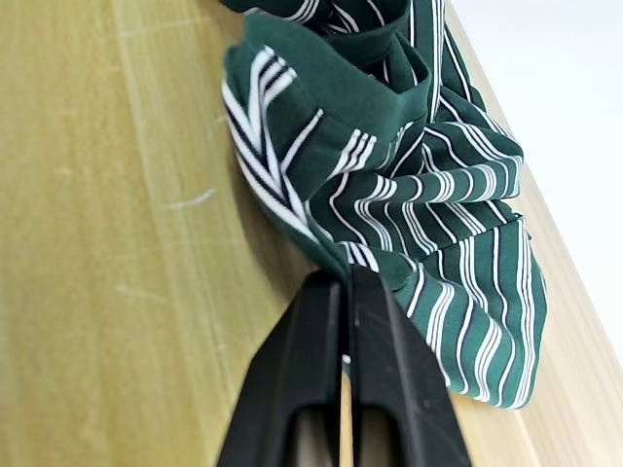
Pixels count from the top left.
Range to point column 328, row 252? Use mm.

That's 83 mm.

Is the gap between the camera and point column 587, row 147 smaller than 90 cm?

Yes.

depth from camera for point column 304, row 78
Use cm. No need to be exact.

About 10 cm.

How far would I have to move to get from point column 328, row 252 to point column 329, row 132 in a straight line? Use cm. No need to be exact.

5 cm or so.

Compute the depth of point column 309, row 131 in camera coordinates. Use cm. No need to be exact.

Approximately 11 cm.

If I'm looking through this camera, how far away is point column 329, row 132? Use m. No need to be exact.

Its depth is about 0.11 m.

